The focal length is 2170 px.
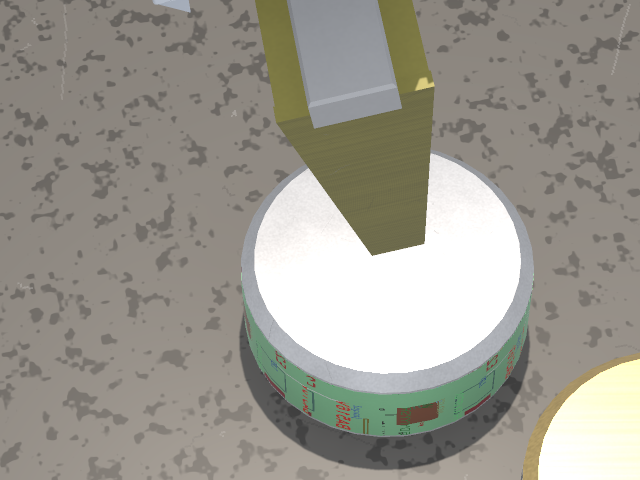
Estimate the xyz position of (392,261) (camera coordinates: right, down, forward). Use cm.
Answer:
(2.1, 0.6, 62.6)

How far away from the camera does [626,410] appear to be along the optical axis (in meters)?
0.599

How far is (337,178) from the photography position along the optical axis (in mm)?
337

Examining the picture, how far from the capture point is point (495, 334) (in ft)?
2.014

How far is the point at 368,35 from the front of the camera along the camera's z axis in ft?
0.986

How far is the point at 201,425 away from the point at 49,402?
4.6cm

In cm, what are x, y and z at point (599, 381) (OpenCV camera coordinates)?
(7.8, 3.9, 60.4)

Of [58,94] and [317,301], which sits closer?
[317,301]

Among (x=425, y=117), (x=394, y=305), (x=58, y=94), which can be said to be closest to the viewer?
(x=425, y=117)

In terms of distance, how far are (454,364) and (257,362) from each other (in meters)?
0.065

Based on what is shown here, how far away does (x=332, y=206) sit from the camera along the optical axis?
2.088 ft

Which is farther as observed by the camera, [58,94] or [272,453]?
[58,94]

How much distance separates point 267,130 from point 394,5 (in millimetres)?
385

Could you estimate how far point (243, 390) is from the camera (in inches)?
25.36

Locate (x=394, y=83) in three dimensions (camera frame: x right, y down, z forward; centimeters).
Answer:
(1.0, -2.1, 29.6)

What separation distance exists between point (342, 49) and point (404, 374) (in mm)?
314

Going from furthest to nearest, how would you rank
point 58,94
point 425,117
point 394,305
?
point 58,94
point 394,305
point 425,117

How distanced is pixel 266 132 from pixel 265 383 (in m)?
0.091

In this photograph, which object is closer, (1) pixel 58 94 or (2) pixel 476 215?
(2) pixel 476 215

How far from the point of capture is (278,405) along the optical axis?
25.25 inches

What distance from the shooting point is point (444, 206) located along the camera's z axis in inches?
25.04

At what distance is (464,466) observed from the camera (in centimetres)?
63.0

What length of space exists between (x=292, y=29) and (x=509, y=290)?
31.8 cm
